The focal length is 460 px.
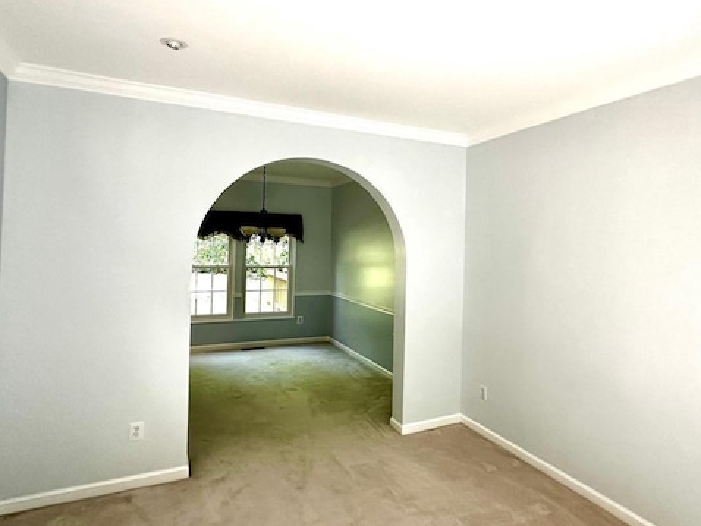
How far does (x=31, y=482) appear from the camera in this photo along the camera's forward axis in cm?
297

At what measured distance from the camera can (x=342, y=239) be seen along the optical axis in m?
7.27

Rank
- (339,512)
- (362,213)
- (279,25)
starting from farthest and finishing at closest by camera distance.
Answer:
(362,213), (339,512), (279,25)

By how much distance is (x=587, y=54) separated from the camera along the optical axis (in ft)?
7.14

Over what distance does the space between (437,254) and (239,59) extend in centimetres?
227

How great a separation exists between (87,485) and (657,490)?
132 inches

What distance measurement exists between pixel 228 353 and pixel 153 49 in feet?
16.8

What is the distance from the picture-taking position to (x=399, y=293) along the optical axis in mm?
4026

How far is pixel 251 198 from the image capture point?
7.13 metres

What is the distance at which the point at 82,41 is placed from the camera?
2405 mm

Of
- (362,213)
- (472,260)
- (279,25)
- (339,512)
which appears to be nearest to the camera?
(279,25)

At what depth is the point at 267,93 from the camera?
304 cm

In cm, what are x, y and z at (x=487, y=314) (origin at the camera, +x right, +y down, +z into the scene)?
(117, 43, 378)

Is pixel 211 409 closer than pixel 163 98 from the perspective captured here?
No

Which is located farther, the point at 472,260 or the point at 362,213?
the point at 362,213

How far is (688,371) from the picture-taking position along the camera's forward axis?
2275 millimetres

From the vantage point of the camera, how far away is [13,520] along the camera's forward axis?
285 cm

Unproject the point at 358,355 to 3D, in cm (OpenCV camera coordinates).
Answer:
(14, 129, 657)

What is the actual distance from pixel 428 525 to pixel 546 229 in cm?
205

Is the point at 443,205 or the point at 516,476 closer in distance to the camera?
the point at 516,476

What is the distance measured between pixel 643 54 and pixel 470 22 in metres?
0.99

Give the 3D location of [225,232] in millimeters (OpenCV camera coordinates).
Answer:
(-1799, -471, 6901)

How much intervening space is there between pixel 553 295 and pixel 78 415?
3158 mm
